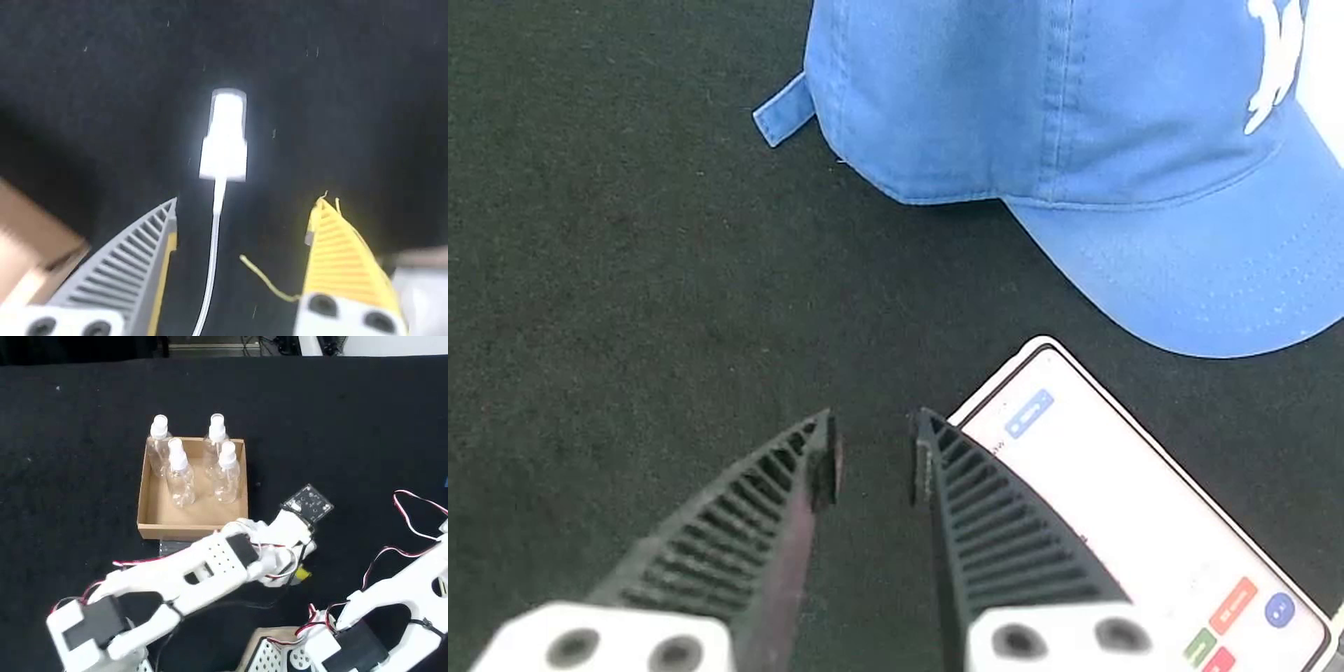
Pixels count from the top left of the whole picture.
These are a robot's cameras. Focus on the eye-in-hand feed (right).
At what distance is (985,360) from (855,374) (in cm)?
5.1

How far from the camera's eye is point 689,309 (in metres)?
0.242

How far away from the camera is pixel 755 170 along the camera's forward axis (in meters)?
0.253

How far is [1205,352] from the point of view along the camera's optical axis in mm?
252

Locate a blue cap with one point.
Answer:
[1078, 139]

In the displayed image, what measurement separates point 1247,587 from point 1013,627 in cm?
21.3

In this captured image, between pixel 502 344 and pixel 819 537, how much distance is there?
0.449ft

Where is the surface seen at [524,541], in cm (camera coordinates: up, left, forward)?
(-7.5, 12.8, 22.4)

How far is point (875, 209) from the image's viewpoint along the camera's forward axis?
10.03 inches

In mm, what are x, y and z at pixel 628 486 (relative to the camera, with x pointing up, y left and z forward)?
(-57, 93, 230)

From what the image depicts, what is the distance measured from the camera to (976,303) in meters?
0.253

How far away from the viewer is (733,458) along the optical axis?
23.5cm

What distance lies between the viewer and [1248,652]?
23.6 cm

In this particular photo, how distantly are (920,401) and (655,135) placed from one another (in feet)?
0.485

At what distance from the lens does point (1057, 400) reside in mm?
248

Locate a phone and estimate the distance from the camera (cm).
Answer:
(1135, 519), 24.3 cm
